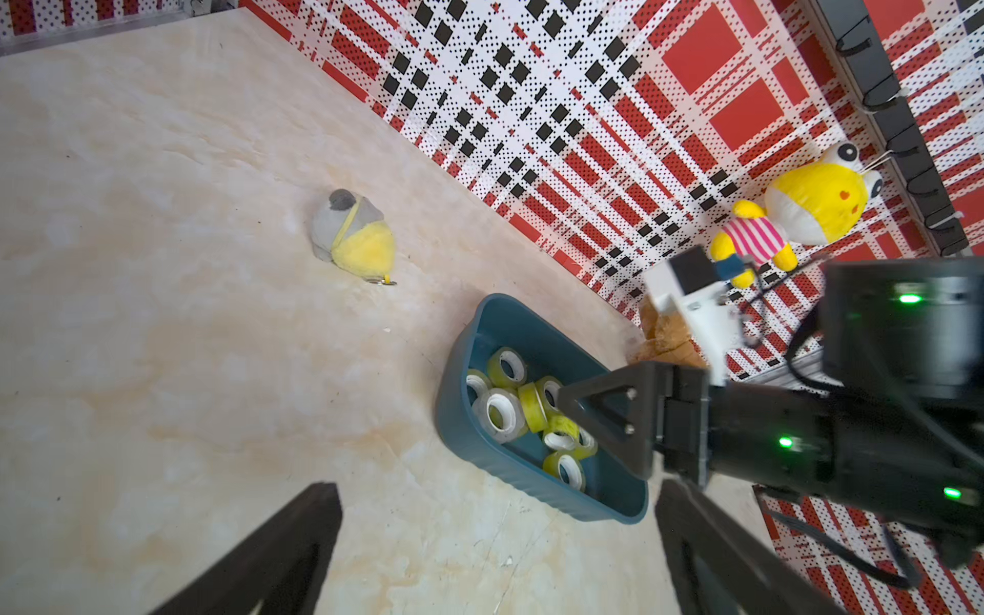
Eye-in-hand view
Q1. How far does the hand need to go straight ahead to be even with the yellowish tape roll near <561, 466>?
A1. 8.2 in

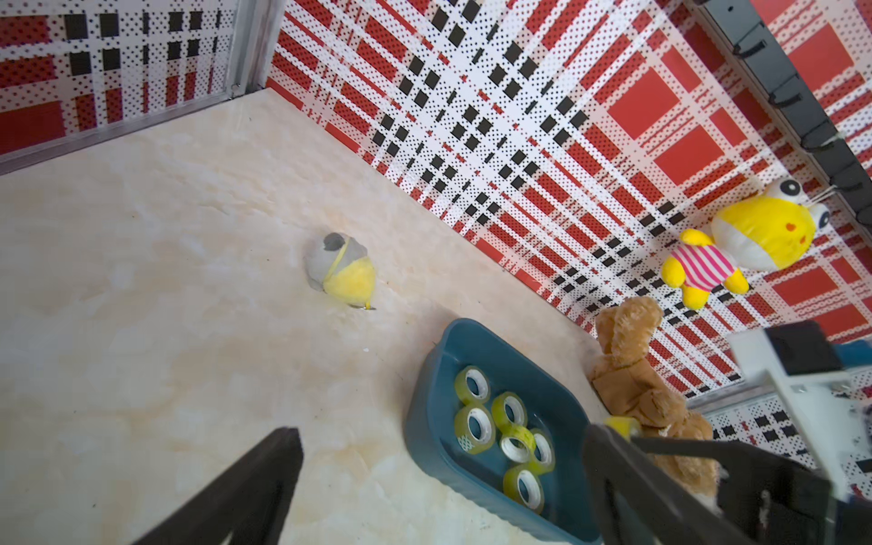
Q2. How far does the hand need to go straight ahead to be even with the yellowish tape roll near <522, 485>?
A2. 6.1 in

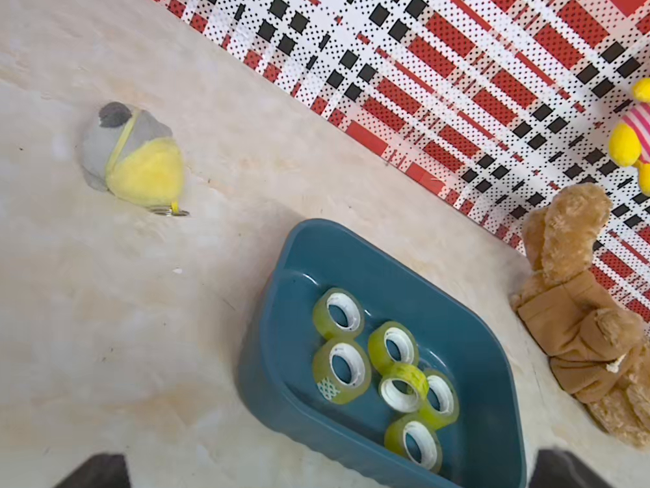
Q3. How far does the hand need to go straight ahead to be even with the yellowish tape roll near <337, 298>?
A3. 10.8 in

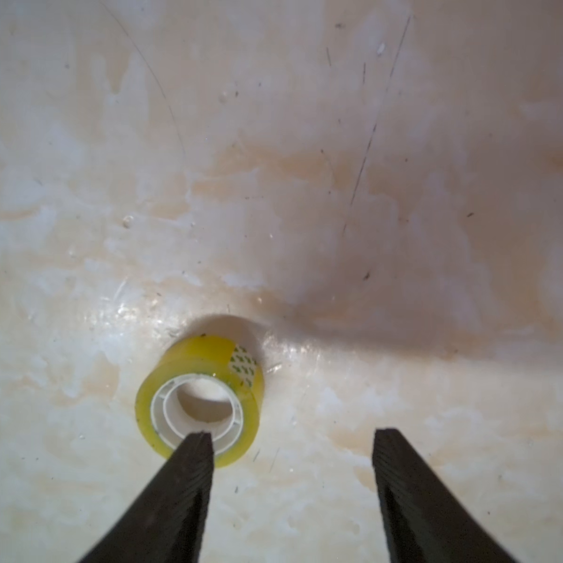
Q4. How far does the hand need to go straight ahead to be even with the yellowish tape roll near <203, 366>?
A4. 1.1 in

